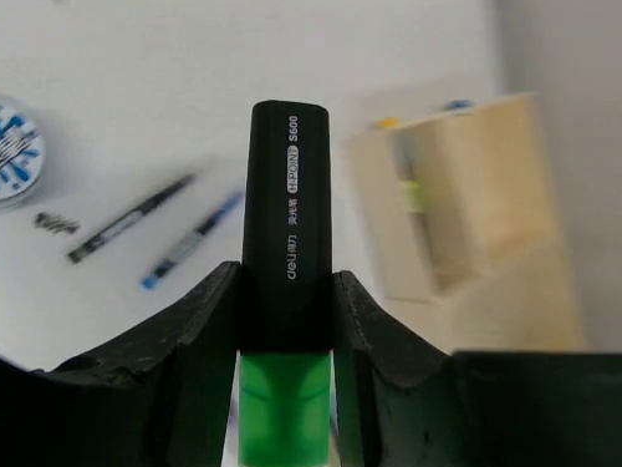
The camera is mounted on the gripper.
Query: Work out how far the green cap at (285,412) is from the camera's viewpoint. (in inches) Leave out the unit.
Result: 5.2
Query: Which is more close to camera, the spot at pixel (594,64) or the spot at pixel (431,120)?
Result: spot at pixel (431,120)
Query: Say the depth of the spot at pixel (358,330). (in inches) Leave out the unit.
Result: 3.7
Query: The spot at pixel (258,212): more than 9.3 in from the lens or not?
Result: No.
Query: depth from camera for the spot at pixel (402,275)
(in inches) Leave out the unit.
Result: 18.7
Query: What's the distance to the spot at pixel (357,316) from the camera position (inches)? Leave out the unit.
Result: 4.0
